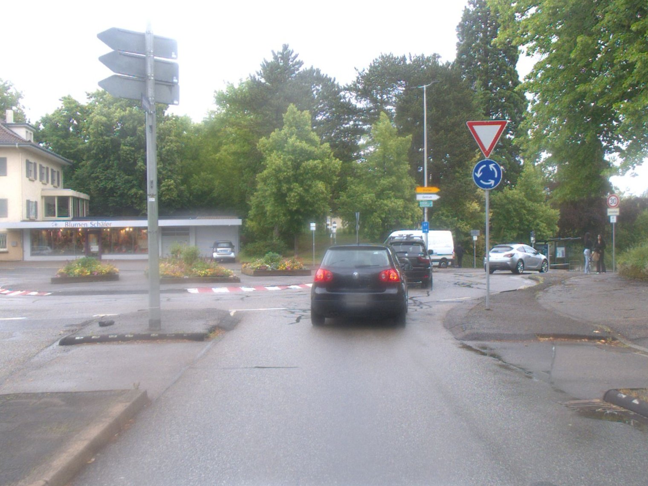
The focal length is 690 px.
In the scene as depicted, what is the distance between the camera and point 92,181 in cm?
6949

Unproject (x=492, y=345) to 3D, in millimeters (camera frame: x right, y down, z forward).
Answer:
(2427, 1398, 9918)

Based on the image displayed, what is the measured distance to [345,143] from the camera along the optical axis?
69.1 metres

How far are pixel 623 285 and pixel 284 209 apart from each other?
3096cm

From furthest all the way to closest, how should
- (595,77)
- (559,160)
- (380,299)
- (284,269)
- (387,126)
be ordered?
(387,126), (284,269), (559,160), (595,77), (380,299)

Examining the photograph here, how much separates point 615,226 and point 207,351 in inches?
2590

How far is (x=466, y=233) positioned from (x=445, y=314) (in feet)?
148

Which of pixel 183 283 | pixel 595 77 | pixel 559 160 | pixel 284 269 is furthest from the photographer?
pixel 284 269

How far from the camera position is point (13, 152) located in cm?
5514

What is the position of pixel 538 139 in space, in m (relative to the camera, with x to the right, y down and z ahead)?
(7.18, -3.31, 23.11)

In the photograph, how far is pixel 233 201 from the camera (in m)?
73.9

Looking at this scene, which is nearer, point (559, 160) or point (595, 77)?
point (595, 77)

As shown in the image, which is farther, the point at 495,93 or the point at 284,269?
the point at 495,93

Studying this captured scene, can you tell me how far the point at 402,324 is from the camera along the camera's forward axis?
38.9 ft

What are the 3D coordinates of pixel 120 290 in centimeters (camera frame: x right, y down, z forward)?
(-656, 144, 2219)

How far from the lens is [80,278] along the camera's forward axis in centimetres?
2669

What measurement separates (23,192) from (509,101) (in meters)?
46.0

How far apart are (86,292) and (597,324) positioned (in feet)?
53.2

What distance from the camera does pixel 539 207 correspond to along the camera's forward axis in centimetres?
6056

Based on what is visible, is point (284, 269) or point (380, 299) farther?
point (284, 269)

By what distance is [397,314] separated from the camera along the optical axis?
1192 centimetres

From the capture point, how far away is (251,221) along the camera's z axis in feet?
205

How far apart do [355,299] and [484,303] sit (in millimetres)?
4469
